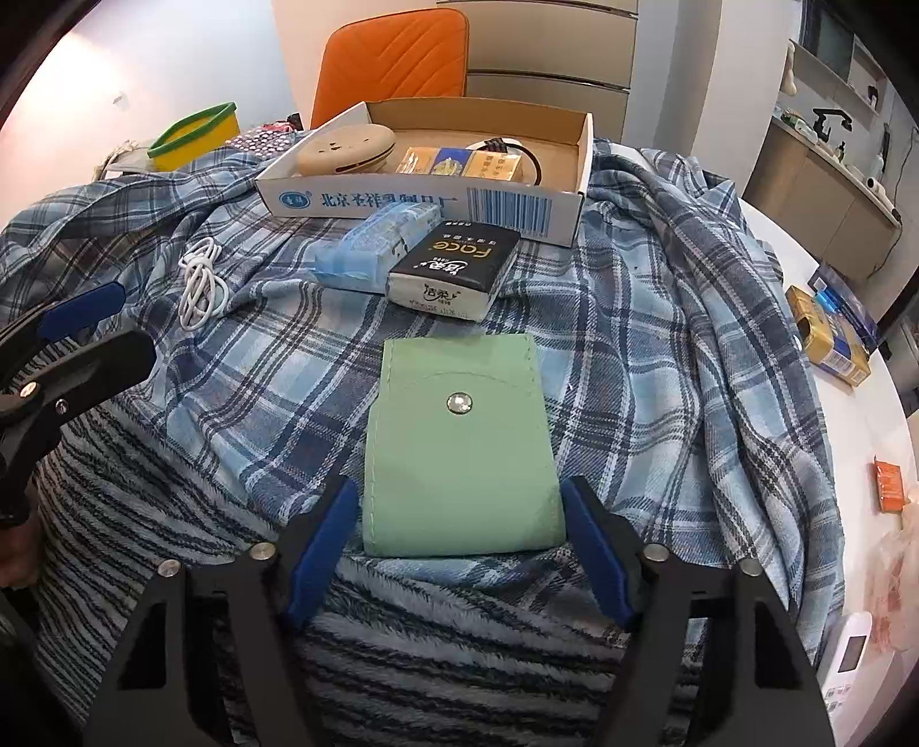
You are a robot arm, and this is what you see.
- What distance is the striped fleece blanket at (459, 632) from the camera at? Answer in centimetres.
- 7.8 centimetres
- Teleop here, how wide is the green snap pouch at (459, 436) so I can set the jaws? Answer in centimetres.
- 7.0 centimetres
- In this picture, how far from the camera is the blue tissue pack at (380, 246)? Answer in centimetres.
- 15.3 centimetres
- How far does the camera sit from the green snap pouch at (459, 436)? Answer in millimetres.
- 130 millimetres
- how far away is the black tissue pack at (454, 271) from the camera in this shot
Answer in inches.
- 5.8 inches
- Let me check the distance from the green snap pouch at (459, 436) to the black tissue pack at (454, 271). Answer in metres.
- 0.070 metres
